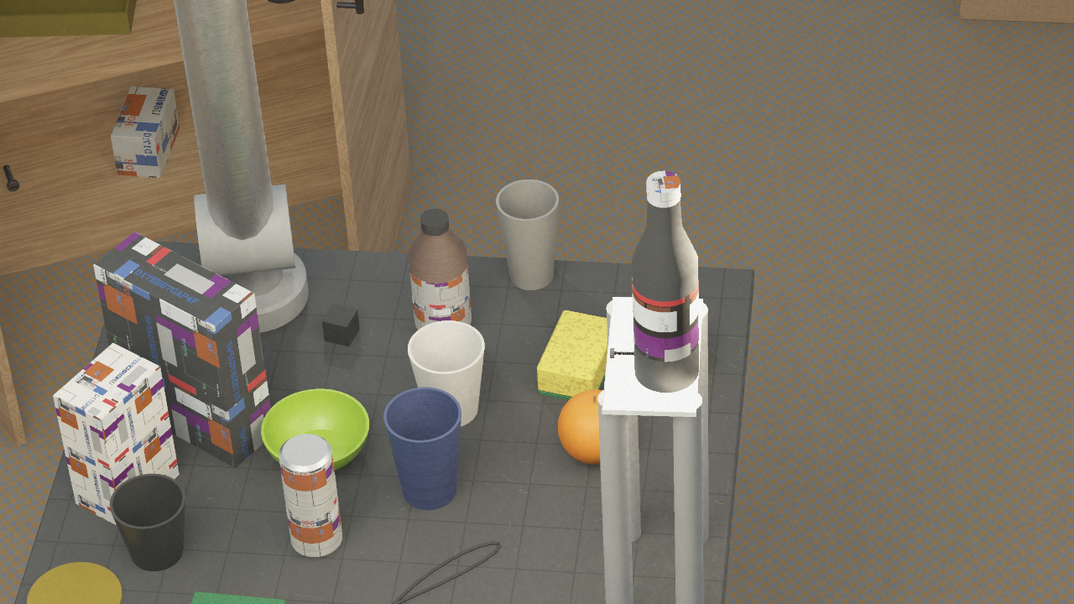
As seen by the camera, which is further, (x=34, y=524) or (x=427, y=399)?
(x=34, y=524)

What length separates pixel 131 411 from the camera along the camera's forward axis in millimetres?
3048

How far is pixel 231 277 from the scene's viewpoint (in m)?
3.30

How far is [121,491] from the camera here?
305.7 cm

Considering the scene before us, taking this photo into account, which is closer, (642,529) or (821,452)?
(642,529)

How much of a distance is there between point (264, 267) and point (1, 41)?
1240 mm

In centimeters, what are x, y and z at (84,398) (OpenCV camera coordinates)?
(-45.6, 9.7, 303.1)

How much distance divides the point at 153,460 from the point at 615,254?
1470 mm

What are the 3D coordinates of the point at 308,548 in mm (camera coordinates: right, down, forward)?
(-233, 250, 3062)

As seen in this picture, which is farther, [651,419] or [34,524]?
[34,524]

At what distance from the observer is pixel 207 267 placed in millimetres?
3266

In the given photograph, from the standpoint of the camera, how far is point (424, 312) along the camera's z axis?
3.26 m

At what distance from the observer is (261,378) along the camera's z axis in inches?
123.82

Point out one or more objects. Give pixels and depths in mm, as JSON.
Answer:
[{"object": "cup", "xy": [425, 445], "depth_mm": 3037}, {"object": "bottle", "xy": [439, 273], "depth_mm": 3219}]

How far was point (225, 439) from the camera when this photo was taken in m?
3.15

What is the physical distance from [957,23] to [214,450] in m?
2.05

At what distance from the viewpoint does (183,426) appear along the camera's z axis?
3.19 meters

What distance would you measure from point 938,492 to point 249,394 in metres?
1.29
